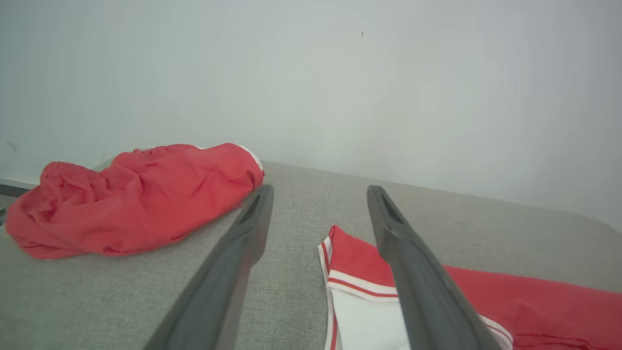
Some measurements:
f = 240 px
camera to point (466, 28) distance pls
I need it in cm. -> 47.8 cm
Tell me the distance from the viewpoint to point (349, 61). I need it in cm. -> 51.0 cm
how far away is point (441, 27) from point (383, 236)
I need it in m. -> 0.581 m
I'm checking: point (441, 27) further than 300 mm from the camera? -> yes
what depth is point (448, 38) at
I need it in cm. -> 48.7 cm
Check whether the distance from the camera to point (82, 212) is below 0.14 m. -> no
